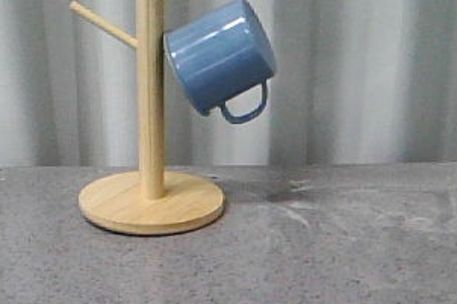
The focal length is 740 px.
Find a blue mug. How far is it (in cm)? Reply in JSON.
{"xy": [221, 55], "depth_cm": 55.0}
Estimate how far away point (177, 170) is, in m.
0.764
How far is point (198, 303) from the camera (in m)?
0.492
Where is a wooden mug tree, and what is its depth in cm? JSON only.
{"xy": [147, 201], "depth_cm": 63.3}
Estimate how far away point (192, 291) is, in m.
0.508
